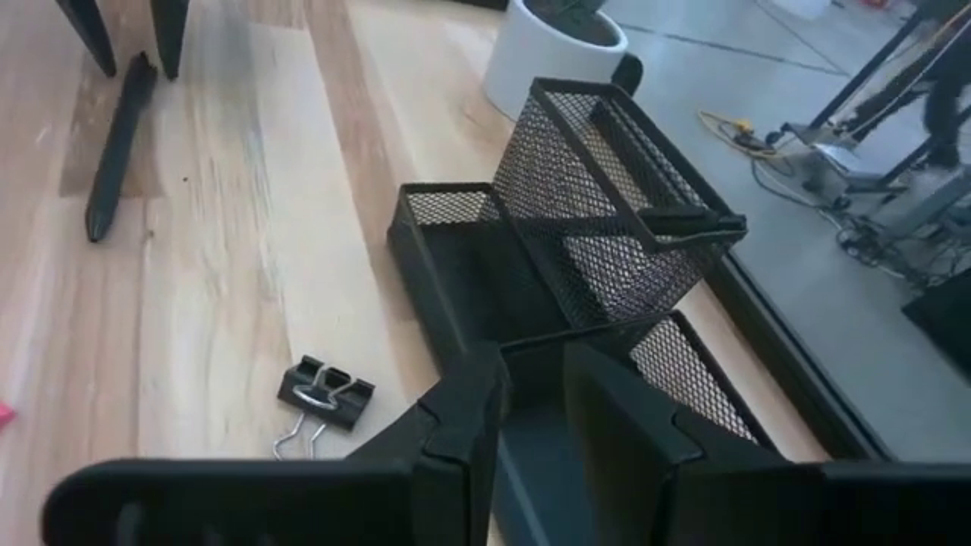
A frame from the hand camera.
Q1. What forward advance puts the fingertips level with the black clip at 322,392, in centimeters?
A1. 6.6 centimeters or so.

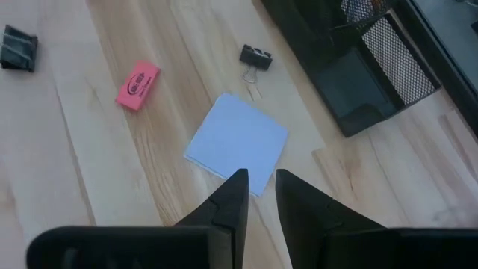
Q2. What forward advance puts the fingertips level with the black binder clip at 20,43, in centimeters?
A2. 11.3 centimeters or so.

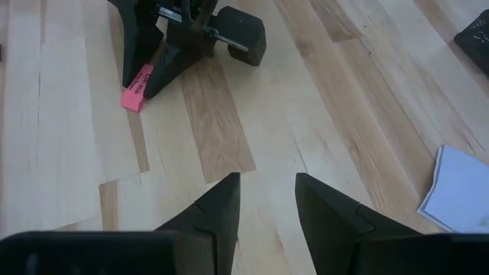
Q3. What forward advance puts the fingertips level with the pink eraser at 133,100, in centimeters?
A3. 14.0 centimeters or so.

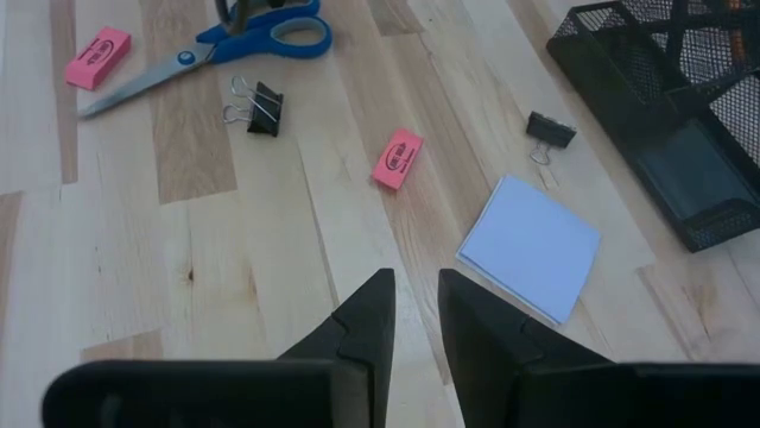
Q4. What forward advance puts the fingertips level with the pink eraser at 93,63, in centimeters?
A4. 18.2 centimeters or so.

